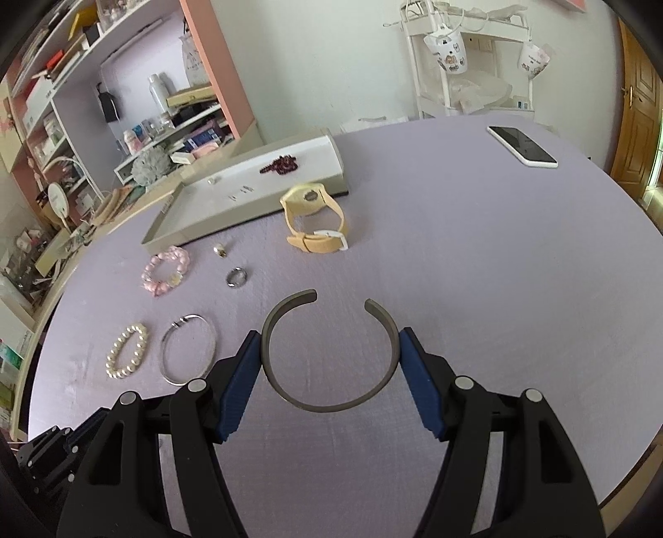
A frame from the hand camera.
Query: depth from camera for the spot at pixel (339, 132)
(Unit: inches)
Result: 34.2 inches.
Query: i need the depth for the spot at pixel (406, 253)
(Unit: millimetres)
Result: 207 millimetres.
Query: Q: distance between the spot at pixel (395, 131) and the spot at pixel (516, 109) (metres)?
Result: 0.561 metres.
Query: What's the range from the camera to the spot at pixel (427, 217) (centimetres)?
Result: 23.0 centimetres.
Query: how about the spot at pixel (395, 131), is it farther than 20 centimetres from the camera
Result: Yep.
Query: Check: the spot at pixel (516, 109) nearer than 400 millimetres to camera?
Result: Nope.
